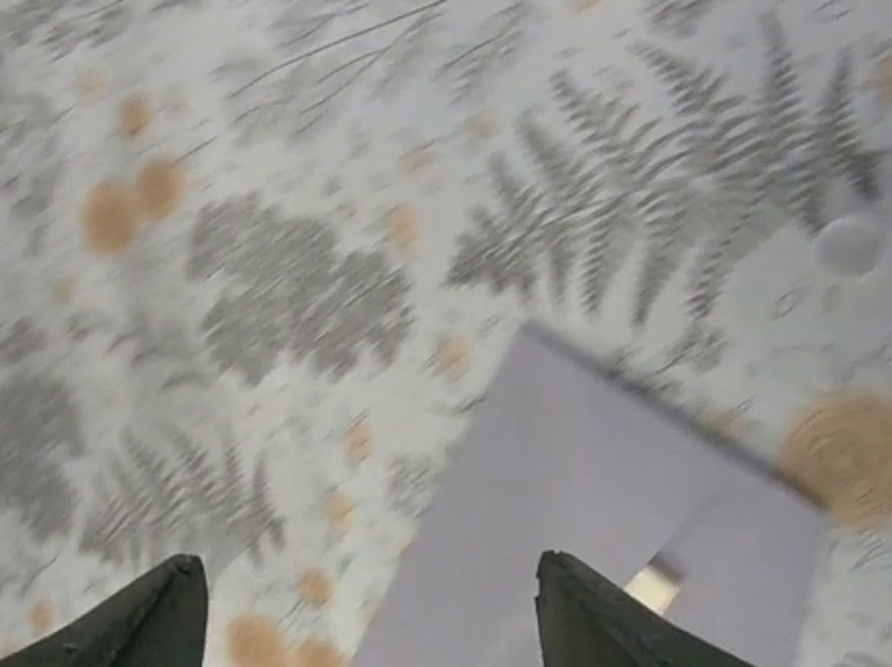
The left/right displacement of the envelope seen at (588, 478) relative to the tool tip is 0.083 m right.
